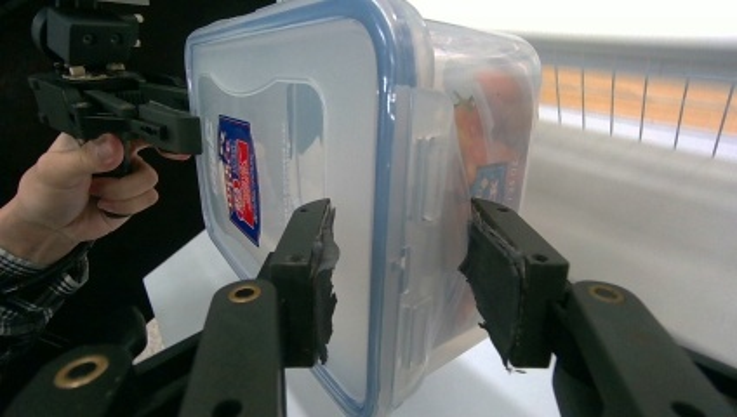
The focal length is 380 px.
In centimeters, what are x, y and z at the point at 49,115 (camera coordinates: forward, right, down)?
(23.7, -20.1, -5.8)

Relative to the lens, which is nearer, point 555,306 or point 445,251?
point 555,306

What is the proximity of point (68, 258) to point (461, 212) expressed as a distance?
1.206 feet

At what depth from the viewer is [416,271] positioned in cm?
9.6

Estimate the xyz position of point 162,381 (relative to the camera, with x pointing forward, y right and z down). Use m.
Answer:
(0.061, -0.034, 0.028)

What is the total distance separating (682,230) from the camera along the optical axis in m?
0.267

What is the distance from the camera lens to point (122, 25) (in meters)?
0.258

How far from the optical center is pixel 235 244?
234mm

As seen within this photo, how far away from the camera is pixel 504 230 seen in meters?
0.084

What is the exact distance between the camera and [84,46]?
0.799 ft

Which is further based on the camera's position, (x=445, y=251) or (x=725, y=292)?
(x=725, y=292)

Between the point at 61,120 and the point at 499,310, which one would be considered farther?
the point at 61,120

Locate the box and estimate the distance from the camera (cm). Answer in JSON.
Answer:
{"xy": [298, 146], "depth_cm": 14.8}

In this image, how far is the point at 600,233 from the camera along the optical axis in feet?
0.954

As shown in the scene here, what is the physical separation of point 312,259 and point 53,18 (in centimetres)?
27.3

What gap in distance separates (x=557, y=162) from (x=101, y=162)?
37.1cm

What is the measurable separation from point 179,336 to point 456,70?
43.9 centimetres

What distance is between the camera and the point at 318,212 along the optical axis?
9.5 centimetres
